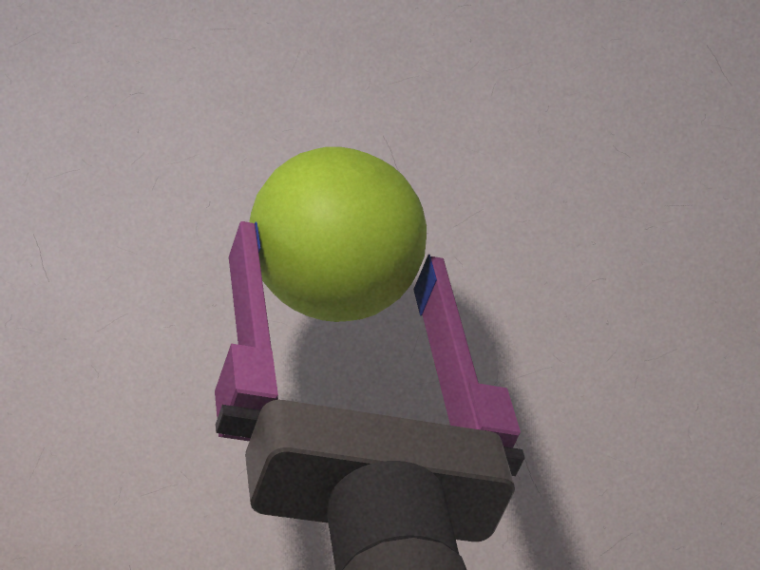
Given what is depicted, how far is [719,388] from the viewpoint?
32.92 inches

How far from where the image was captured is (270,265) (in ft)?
2.360

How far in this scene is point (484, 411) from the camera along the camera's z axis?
0.659 m

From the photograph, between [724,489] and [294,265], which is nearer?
[294,265]

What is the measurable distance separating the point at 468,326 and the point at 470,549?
0.123m

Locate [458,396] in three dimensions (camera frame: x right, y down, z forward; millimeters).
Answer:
(32, 46, 679)

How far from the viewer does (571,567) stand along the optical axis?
786 mm

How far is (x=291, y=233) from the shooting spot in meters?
0.707

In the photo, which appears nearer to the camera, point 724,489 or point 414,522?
point 414,522

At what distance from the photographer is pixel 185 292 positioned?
2.830 ft

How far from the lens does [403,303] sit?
0.860 meters

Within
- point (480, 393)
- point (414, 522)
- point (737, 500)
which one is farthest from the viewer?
point (737, 500)

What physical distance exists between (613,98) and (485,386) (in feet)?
1.014

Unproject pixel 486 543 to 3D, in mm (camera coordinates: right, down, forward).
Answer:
(52, 125, 792)

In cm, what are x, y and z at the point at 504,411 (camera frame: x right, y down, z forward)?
(5.1, 5.1, 66.4)

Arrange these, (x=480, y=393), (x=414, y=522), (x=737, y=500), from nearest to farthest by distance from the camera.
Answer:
(x=414, y=522)
(x=480, y=393)
(x=737, y=500)

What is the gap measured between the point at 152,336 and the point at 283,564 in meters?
0.144

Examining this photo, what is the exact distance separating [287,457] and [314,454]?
10 mm

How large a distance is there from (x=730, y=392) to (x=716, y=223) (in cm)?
10.3

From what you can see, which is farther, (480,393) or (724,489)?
(724,489)

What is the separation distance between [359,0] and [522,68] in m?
0.106

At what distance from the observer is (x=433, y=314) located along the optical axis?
725mm

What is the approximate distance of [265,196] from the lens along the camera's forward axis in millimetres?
724
